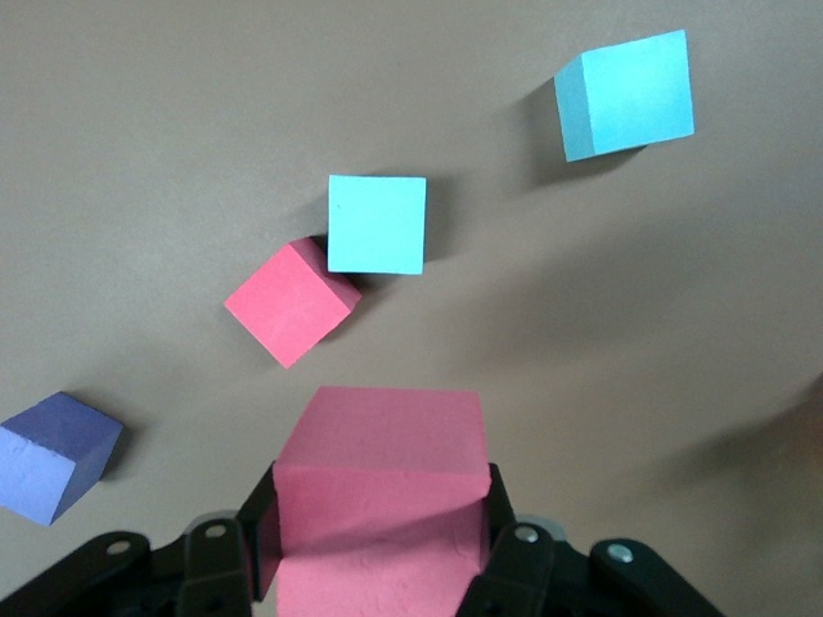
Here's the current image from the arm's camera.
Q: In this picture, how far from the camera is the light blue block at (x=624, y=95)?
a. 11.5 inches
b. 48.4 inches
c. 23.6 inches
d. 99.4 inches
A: a.
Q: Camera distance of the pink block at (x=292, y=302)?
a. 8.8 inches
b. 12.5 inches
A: b.
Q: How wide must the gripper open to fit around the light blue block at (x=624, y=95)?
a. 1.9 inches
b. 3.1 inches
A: b.
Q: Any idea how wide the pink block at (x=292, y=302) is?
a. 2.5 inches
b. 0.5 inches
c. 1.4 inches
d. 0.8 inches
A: a.
